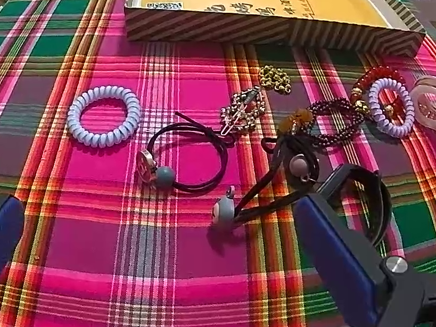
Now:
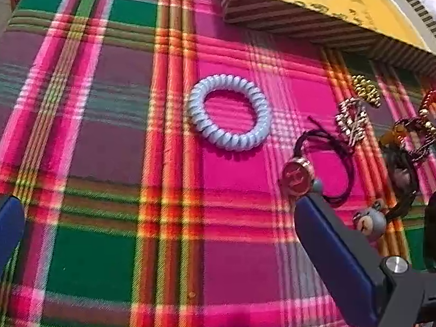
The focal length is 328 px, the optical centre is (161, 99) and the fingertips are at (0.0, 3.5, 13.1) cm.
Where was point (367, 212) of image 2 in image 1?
[220, 200]
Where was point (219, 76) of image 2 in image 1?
[99, 89]
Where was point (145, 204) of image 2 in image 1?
[19, 189]
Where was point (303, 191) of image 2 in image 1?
[149, 179]
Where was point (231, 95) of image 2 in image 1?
[112, 102]
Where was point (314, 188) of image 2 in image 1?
[161, 178]
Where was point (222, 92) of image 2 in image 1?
[104, 101]
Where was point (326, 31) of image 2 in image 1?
[230, 28]
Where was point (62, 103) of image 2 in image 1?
out of view
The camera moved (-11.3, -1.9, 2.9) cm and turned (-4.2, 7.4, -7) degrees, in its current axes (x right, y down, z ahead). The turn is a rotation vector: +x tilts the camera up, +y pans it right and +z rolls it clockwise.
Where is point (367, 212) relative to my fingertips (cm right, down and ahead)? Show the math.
Same point in image 1: (220, 200)
Lens distortion: too large to triangulate
Estimated depth ≈ 15.0 cm
Right of the camera ≈ 11.6 cm
Down from the camera ≈ 6.3 cm
Offset = (right, down, depth) - fingertips = (11.6, 6.3, 15.0) - (0.0, 3.5, 13.1) = (11.6, 2.8, 1.9) cm
Between the fingers? no
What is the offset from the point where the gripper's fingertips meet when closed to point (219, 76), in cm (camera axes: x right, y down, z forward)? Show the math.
Same point in image 1: (99, 89)
Lens distortion: small
With the camera's turn undone = (99, 89) rotated by (4.2, -7.4, 7) degrees = (57, 54)
Shift in x = 57 - 219 = -162 px
Pixels from centre = 57 - 161 = -104 px
Depth = (focal length × move right - pixels from centre × move ahead) / shift = (328 × (-11.3) - (-104) × 2.9) / (-162) = (-3706.4 - (-301.6)) / (-162) = -3404.8 / (-162) = 21.0 cm
Right of the camera = (x - centre x) × depth / focal length = (219 - 161) × 21.0 / 328 = 3.7 cm
Down from the camera = (y - centre y) × depth / focal length = (76 - 99) × 21.0 / 328 = -1.5 cm
Offset = (right, down, depth) - fingertips = (3.7, -1.5, 21.0) - (0.0, 3.5, 13.1) = (3.7, -5.0, 7.9) cm
Between the fingers? no
